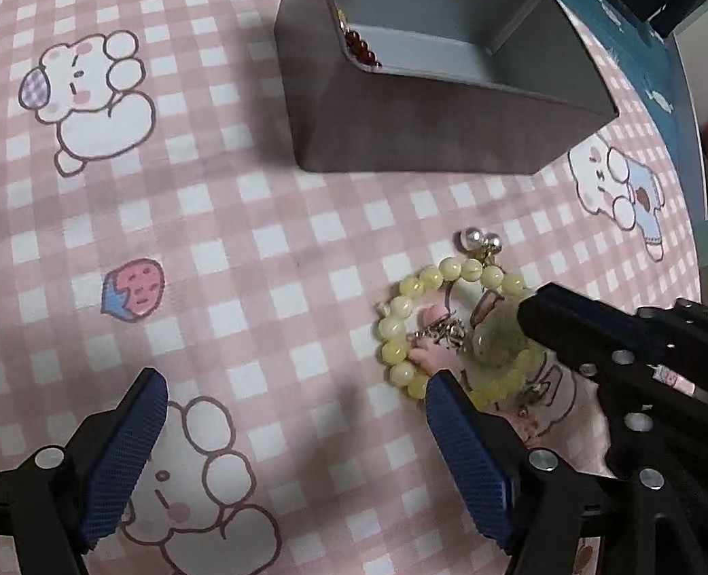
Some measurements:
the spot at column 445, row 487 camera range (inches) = 6.4
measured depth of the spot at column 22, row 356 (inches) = 4.5
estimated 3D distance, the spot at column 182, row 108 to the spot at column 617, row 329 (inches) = 7.6
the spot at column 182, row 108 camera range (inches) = 6.1
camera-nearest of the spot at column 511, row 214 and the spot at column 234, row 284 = spot at column 234, row 284
